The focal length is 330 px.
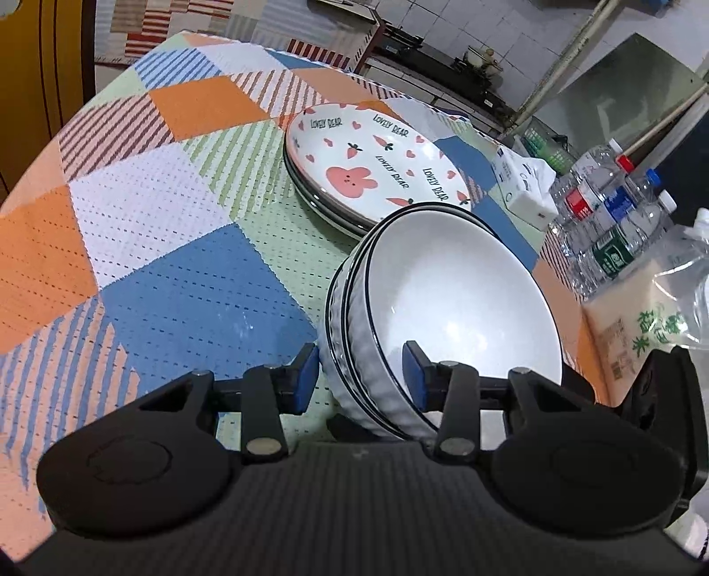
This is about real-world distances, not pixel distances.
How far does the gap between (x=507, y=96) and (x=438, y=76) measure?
0.485m

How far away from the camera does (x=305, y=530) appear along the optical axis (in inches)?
1.53

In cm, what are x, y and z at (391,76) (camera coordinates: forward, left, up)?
(118.4, -13.3, 80.8)

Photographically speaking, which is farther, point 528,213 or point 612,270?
point 528,213

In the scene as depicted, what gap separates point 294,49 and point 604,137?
3.924 feet

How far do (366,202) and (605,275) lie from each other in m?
0.398

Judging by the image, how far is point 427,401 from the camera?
4.15 inches

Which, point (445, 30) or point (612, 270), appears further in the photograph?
point (445, 30)

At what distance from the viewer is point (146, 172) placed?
0.797 feet

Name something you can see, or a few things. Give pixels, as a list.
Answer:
- stacked bowls (448, 319)

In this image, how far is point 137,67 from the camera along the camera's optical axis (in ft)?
1.032

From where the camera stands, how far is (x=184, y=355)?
0.605 ft

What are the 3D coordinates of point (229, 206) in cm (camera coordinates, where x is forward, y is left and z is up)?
(26.4, 11.0, 5.8)

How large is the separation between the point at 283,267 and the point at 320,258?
3.5 cm

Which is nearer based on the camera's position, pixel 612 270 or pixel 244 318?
pixel 244 318

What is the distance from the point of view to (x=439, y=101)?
1.283 metres

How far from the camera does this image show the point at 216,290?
0.219 metres

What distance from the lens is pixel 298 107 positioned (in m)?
0.400
